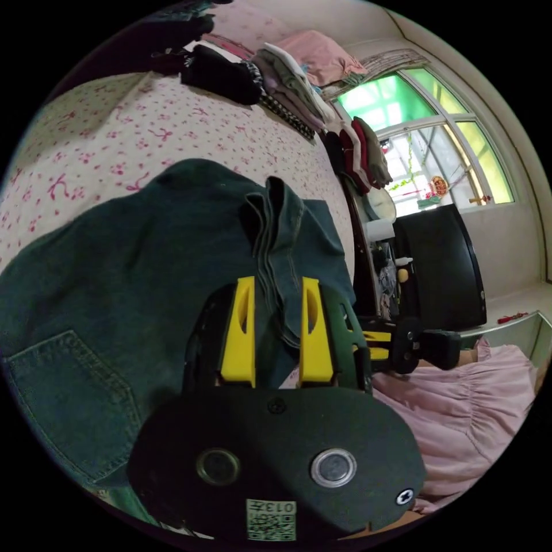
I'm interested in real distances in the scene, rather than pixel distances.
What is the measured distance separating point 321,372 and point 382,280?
3.115ft

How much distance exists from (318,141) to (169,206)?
846 millimetres

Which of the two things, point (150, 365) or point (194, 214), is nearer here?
point (150, 365)

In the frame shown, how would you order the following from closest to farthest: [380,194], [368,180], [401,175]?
[368,180] < [380,194] < [401,175]

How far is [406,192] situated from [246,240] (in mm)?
4404

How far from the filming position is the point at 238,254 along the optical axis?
175 millimetres

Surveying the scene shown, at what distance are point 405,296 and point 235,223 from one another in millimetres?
1126

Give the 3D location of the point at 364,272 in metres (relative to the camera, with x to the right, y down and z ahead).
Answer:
(0.408, -0.036, 0.695)

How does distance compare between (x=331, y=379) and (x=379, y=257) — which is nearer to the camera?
(x=331, y=379)

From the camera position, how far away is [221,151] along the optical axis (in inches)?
7.39

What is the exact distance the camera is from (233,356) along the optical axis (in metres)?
0.068

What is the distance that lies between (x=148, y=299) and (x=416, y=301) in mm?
1226

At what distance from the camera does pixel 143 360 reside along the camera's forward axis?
0.090m

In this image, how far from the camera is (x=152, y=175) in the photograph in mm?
116

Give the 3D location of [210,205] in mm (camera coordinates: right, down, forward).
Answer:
(-69, -77, 149)

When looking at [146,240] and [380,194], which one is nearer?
[146,240]

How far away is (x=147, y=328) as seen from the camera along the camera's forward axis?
3.87 inches

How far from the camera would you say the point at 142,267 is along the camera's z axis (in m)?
0.102

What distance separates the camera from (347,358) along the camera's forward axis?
67 millimetres

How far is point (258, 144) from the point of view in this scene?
255mm

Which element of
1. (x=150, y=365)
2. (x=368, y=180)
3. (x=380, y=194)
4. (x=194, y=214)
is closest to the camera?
(x=150, y=365)

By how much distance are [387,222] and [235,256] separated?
884 millimetres

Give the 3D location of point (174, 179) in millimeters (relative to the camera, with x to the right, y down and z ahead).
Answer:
(-94, -92, 112)
